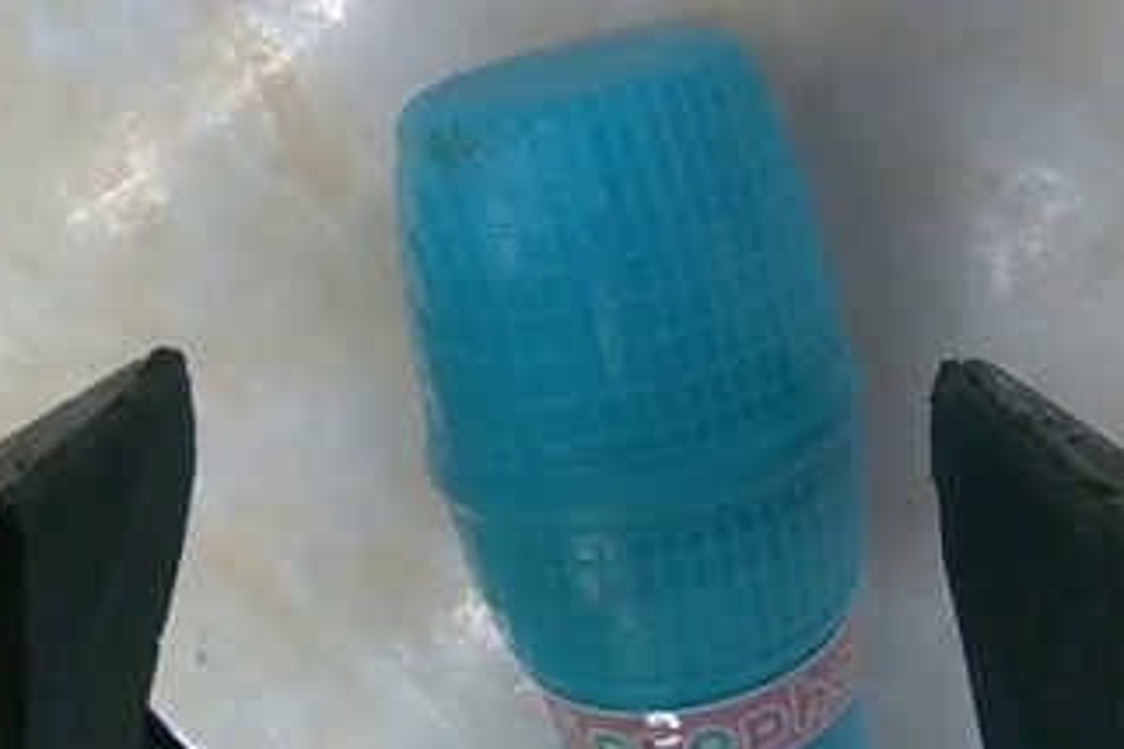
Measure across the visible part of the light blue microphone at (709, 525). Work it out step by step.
Actual span ≈ 3.9 cm
Endpoints: (470, 557), (859, 506)
Span in pixels = √((859 - 470)² + (557 - 506)²) = 392 px
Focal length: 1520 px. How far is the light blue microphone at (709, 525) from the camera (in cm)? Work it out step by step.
Distance = focal length × actual span / span in pixels = 1520 × 3.9 / 392 = 15.1 cm
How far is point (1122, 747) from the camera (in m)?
0.096
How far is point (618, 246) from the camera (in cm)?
13.7
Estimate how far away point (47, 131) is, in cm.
18.2
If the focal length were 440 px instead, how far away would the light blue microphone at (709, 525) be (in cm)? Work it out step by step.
Distance = focal length × actual span / span in pixels = 440 × 3.9 / 392 = 4.4 cm
